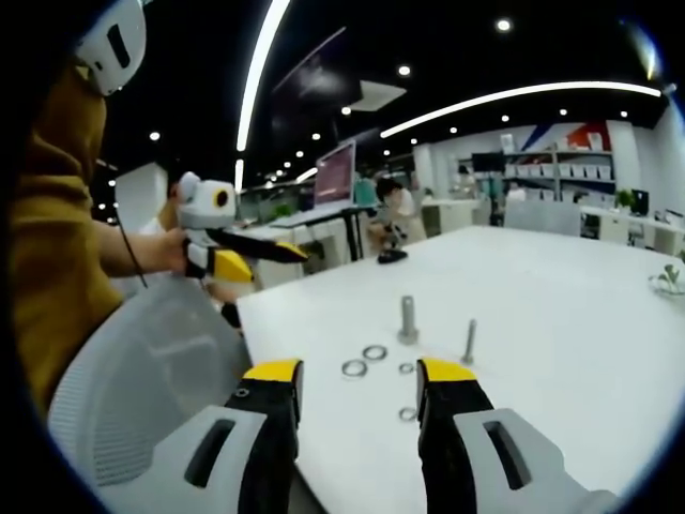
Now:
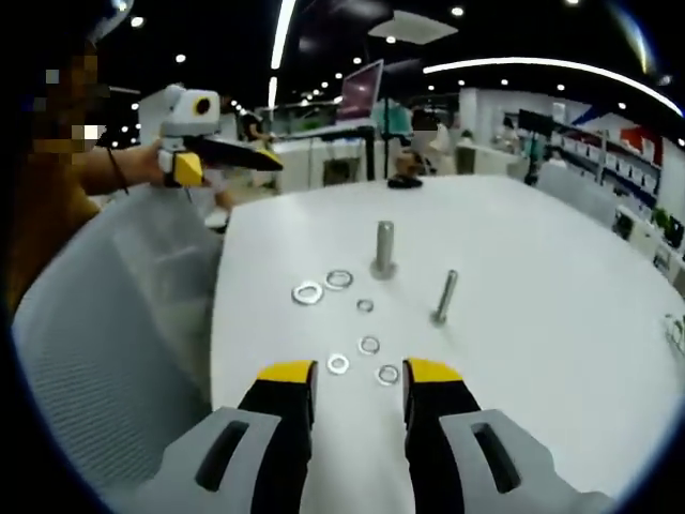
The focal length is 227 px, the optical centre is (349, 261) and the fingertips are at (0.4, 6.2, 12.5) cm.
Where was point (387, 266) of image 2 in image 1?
[413, 332]
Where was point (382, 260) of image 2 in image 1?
[408, 329]
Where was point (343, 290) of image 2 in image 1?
[383, 360]
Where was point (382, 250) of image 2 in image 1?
[407, 321]
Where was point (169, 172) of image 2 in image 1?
[205, 268]
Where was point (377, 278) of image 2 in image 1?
[406, 344]
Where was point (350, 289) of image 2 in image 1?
[389, 358]
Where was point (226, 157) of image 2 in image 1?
[250, 251]
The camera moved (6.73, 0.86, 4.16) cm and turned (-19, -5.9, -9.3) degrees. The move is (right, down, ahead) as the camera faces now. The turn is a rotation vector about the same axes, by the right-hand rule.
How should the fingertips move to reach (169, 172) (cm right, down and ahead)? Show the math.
Match in image 1: (205, 268)
Lens distortion: too large to triangulate
Depth by eye ≈ 16.9 cm
Right of the camera ≈ -18.9 cm
Down from the camera ≈ -9.3 cm
From the fingertips = (right, down, depth) − fingertips = (-18.9, -9.3, 16.9) − (0.4, 6.2, 12.5) = (-19.3, -15.5, 4.4) cm
Would closing now pinch that exact spot? no
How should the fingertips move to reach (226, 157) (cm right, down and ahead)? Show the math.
Match in image 1: (250, 251)
Lens distortion: too large to triangulate
Depth by eye ≈ 23.0 cm
Right of the camera ≈ -15.2 cm
Down from the camera ≈ -12.8 cm
From the fingertips = (right, down, depth) − fingertips = (-15.2, -12.8, 23.0) − (0.4, 6.2, 12.5) = (-15.6, -19.0, 10.5) cm
Would closing now pinch that exact spot? no
